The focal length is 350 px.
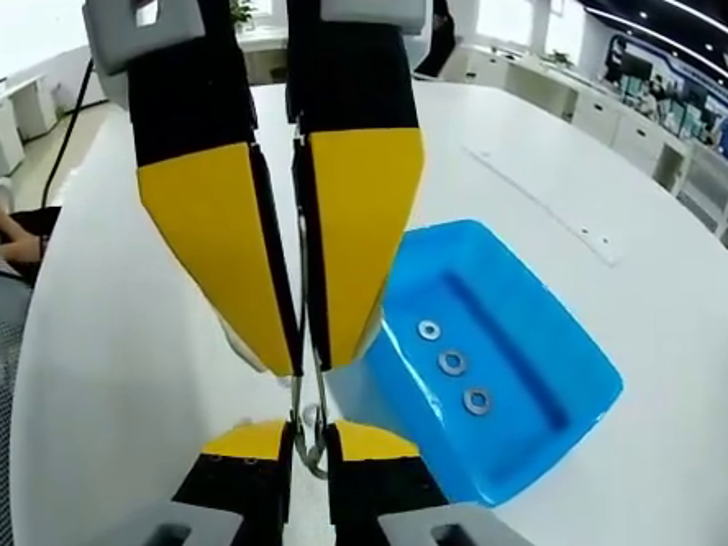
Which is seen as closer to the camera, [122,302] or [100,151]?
[122,302]

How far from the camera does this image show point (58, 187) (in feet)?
5.312

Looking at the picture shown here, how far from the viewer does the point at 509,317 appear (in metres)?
0.236

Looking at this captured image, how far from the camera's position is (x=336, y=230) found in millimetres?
60

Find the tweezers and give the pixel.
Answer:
(309, 433)

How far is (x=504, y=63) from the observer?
8.089 feet

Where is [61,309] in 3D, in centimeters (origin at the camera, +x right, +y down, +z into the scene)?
(-24.2, 3.1, 20.1)

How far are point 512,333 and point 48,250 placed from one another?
1.420ft

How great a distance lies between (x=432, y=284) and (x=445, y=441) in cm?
14.7

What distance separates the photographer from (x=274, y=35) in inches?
76.74

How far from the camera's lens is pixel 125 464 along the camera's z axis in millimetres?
137

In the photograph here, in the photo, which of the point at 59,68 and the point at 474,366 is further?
the point at 59,68

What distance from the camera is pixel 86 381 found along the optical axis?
0.166 meters

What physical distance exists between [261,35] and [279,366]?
265.6 centimetres

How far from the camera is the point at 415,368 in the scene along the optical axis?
0.214 meters

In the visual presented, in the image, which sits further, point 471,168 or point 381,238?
point 471,168

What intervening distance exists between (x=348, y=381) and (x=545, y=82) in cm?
322.8

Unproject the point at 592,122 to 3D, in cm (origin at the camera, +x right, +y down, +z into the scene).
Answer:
(172.5, -106.8, 196.8)
